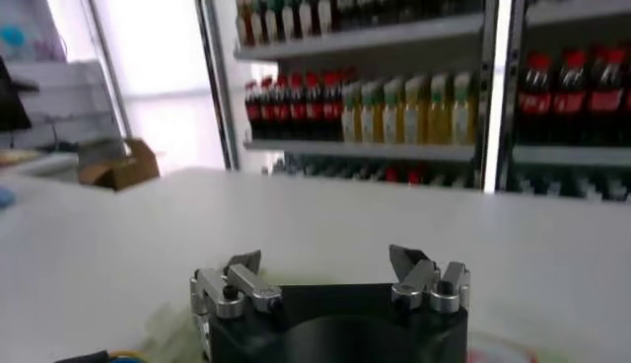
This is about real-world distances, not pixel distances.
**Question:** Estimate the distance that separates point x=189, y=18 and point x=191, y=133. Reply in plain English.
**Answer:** Between point x=189, y=18 and point x=191, y=133, the distance is 2.7 feet.

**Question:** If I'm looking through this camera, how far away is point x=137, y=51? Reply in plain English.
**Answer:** Point x=137, y=51 sits 8.0 feet from the camera.

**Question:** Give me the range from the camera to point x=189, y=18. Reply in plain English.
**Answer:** The z-distance from the camera to point x=189, y=18 is 6.9 feet.

